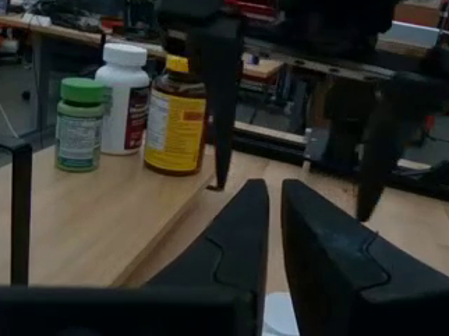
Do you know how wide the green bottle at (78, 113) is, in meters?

Just about 0.044 m.

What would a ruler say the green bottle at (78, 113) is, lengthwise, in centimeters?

About 9.9 cm, I think.

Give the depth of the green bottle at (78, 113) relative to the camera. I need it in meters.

I'd estimate 0.470 m.

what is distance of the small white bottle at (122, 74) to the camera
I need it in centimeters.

Looks like 53.0 cm.

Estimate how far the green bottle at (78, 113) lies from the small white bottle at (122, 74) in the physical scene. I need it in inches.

Looks like 3.2 in.

